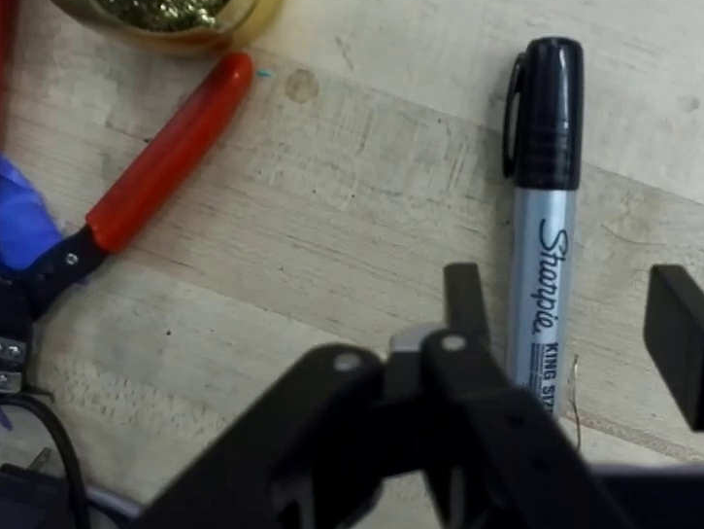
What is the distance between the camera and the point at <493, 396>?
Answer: That's 101 millimeters.
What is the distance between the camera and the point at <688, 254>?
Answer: That's 243 millimeters.
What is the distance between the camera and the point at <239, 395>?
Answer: That's 287 millimeters.
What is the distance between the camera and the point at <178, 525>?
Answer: That's 87 millimeters.
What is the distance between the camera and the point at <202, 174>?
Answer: That's 273 millimeters.
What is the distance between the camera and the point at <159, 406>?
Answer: That's 295 millimeters.
